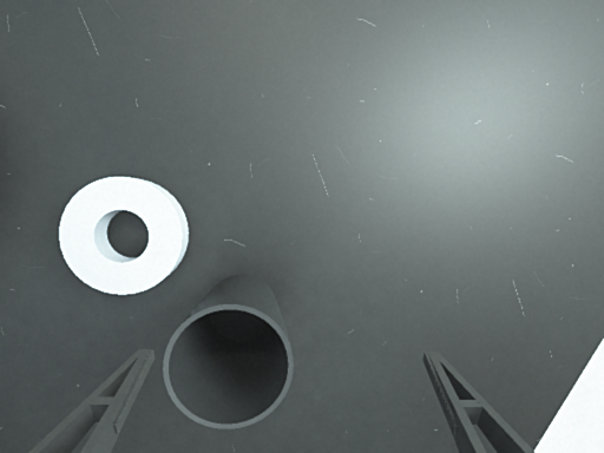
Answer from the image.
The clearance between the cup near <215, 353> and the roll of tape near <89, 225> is 2.6 cm.
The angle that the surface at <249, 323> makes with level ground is 0°.
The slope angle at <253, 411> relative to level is 88°.
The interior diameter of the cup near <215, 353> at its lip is 5.2 cm.
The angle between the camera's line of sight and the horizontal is 83°.
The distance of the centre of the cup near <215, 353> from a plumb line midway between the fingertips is 3.0 cm.
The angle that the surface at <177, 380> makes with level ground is 88°.
